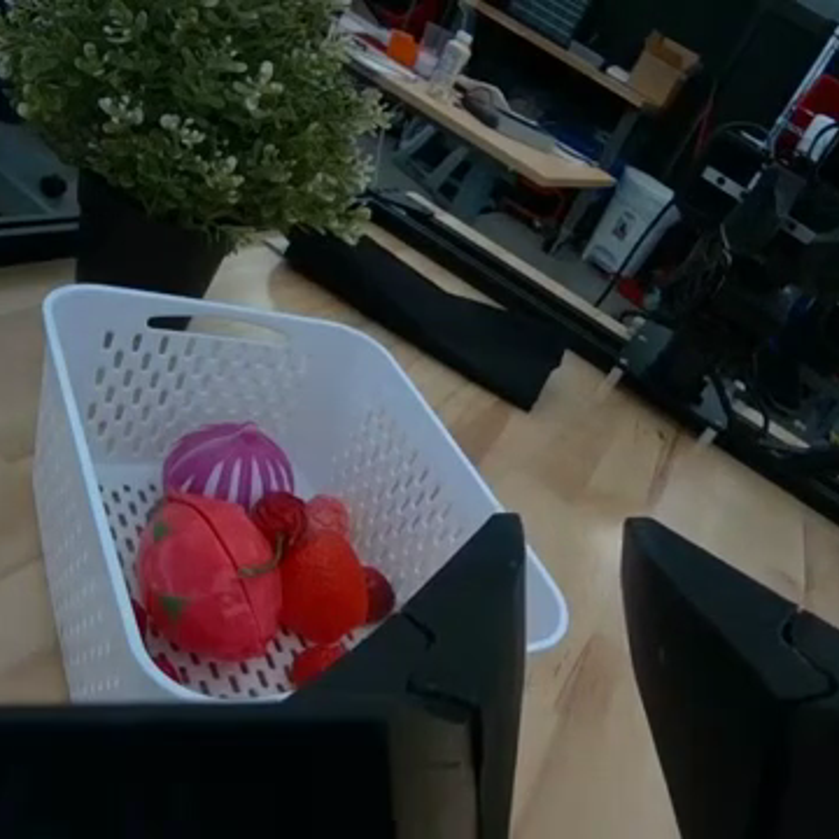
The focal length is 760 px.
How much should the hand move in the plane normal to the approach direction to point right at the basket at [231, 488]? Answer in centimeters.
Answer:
It's 12.0 centimeters to the left and 7.1 centimeters down.
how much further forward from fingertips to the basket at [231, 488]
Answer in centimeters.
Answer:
About 18.0 centimeters, forward only.
